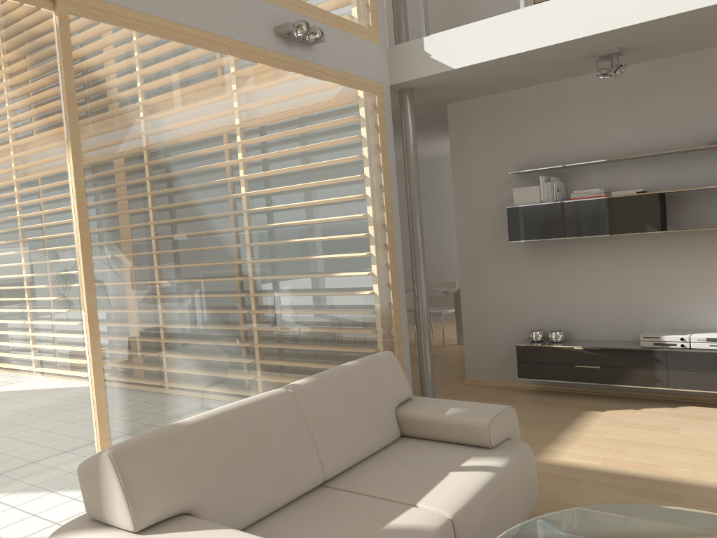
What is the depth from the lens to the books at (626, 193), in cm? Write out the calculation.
Edges: (611, 194), (644, 191)
True size parallel to the image plane ≈ 26.6 cm
Size in the image = √((644 - 611)² + (194 - 191)²) = 33 px
Focal length ≈ 620 px
Depth = focal length × true size / size in the image = 620 × 26.6 / 33 = 499.8 cm
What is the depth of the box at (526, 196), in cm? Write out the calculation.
Edges: (513, 197), (540, 194)
True size parallel to the image plane ≈ 23.6 cm
Size in the image = √((540 - 513)² + (197 - 194)²) = 27 px
Depth = focal length × true size / size in the image = 620 × 23.6 / 27 = 541.9 cm
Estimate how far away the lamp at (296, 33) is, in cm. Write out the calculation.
Edges: (277, 25), (324, 41)
True size parallel to the image plane ≈ 32.2 cm
Size in the image = √((324 - 277)² + (41 - 25)²) = 50 px
Depth = focal length × true size / size in the image = 620 × 32.2 / 50 = 399.3 cm
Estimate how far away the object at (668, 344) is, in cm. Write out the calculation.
Edges: (640, 343), (690, 345)
True size parallel to the image plane ≈ 39.0 cm
Size in the image = √((690 - 640)² + (345 - 343)²) = 50 px
Depth = focal length × true size / size in the image = 620 × 39.0 / 50 = 483.6 cm
